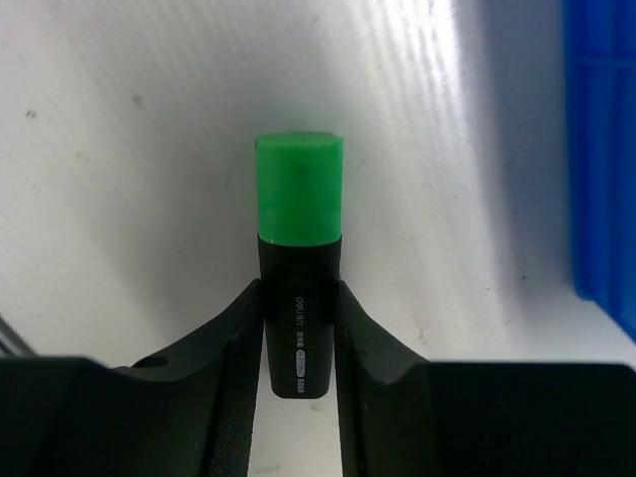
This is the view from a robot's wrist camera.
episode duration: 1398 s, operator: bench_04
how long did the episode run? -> 1398 s
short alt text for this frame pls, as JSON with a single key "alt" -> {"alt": "Green and black stick-shaped item between two black gripper fingers above a pale scuffed surface"}
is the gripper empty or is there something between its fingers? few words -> Something between them
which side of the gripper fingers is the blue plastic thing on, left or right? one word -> Right
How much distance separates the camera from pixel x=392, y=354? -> 3.2 inches
